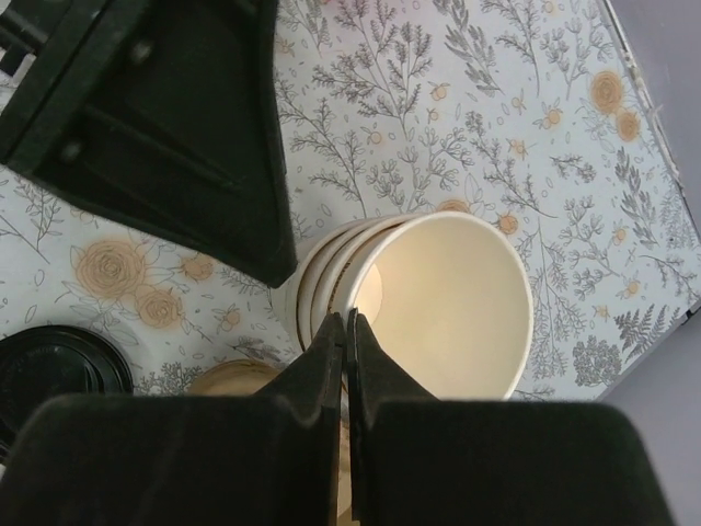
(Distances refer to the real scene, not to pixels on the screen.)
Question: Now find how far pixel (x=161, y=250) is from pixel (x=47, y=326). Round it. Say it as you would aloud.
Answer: eight centimetres

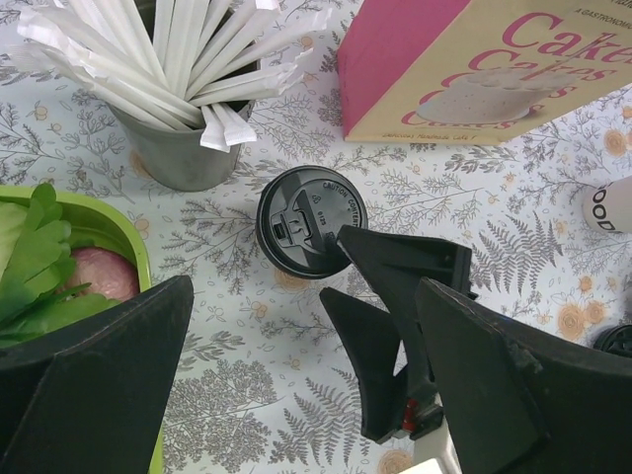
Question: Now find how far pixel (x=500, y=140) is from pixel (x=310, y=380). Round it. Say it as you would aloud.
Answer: thirty-six centimetres

